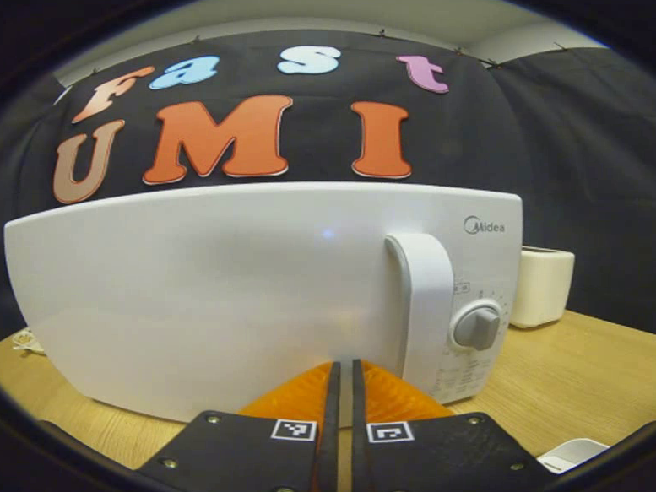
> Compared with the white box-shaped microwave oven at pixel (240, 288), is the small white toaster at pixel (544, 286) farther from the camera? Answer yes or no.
yes
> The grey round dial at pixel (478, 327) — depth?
It's about 14.5 cm away.
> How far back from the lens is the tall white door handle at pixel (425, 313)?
12.2 cm.
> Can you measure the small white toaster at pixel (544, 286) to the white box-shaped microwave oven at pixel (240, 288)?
roughly 38.4 cm
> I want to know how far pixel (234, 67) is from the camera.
It's roughly 62.3 cm from the lens.
